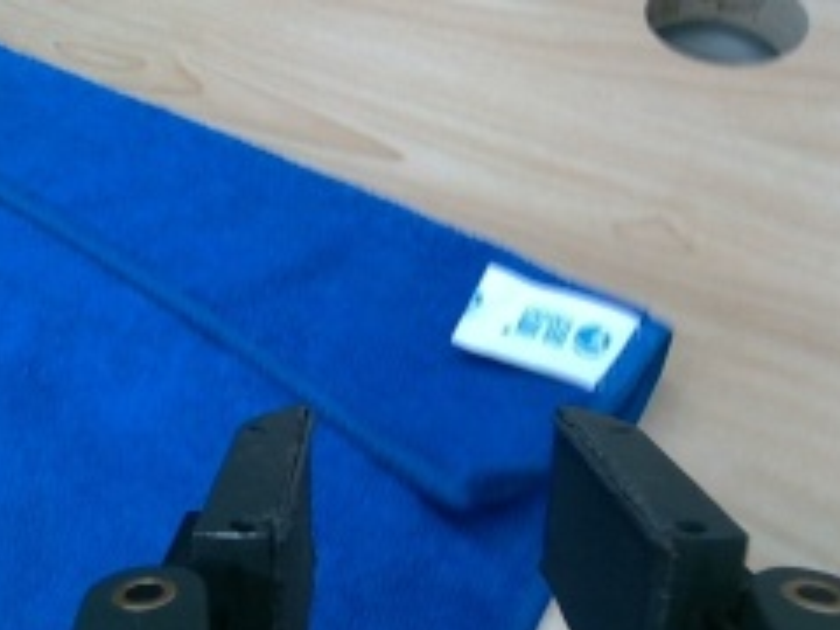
To fit around the white label, the fingers should spread nineteen millimetres.
Lengthwise, the white label comes in at around thirty-four millimetres.
